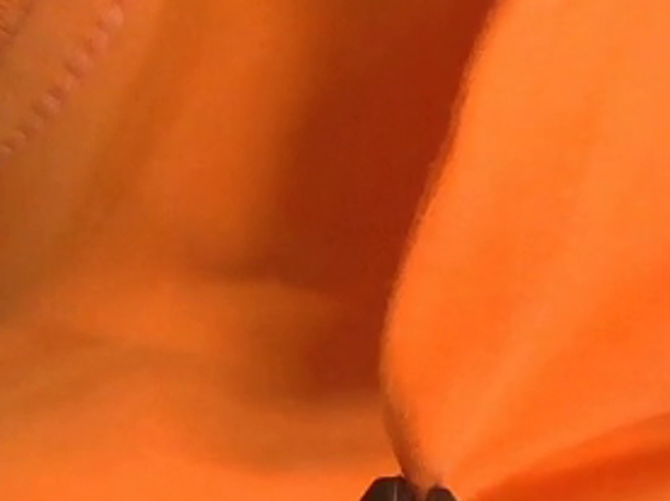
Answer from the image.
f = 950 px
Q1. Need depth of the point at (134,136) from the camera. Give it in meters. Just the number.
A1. 0.146

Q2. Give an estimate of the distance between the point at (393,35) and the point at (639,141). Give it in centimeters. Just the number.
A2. 4.7

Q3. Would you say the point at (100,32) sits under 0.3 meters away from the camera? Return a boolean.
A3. true

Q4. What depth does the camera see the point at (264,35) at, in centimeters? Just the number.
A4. 14.7

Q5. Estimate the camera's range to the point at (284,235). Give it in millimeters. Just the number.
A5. 164

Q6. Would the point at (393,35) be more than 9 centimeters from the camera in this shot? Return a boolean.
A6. true

